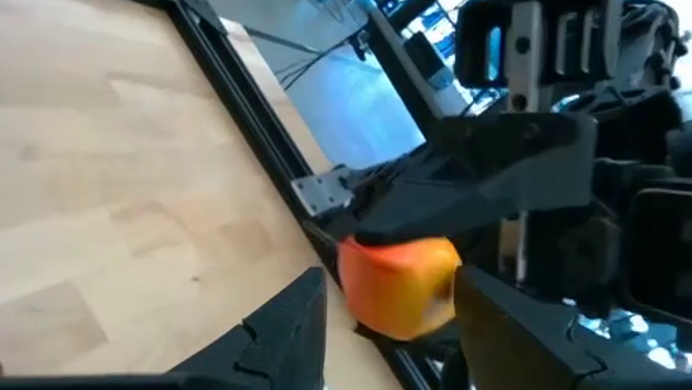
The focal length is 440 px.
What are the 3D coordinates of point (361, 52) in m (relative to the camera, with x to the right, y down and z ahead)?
(0.039, -0.357, 1.115)

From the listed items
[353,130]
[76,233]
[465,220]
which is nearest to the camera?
[465,220]

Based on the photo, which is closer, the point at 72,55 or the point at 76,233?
the point at 76,233

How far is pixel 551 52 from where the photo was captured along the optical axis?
0.164 meters

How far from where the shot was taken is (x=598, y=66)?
6.08 inches

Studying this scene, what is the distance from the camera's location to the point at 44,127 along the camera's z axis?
1.113ft

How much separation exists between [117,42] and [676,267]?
50.8cm

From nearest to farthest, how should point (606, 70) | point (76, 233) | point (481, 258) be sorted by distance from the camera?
point (606, 70), point (481, 258), point (76, 233)

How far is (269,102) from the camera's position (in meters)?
0.619

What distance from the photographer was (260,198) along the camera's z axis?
20.18 inches

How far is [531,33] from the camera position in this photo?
159 millimetres

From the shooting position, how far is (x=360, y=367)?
1.587ft

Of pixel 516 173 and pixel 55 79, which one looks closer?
pixel 516 173

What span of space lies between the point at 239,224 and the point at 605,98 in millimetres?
342

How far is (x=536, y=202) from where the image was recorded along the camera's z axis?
0.455 feet

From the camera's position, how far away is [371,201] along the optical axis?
1.796 feet

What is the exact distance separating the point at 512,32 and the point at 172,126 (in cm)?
38.2

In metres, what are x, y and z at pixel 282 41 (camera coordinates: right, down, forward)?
(-0.477, -1.152, 3.342)

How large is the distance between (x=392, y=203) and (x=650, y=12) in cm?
36.0

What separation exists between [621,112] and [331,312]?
35.5cm

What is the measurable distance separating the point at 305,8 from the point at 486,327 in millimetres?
4639

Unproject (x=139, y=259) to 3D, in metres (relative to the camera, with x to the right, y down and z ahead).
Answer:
(-0.160, 0.050, 0.341)

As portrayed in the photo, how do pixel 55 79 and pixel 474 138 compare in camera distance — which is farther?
pixel 55 79
